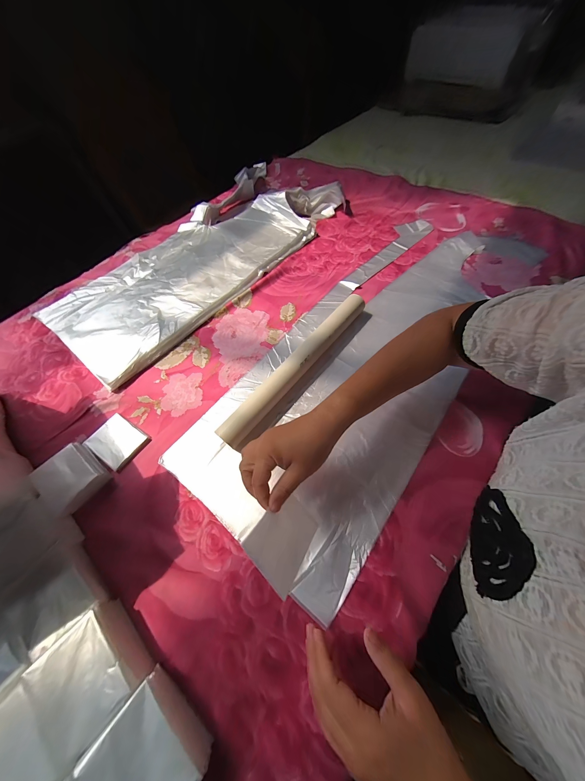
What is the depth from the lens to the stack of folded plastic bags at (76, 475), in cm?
35.7
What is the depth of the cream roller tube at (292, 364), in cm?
42.5
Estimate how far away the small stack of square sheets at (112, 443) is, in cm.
39.6
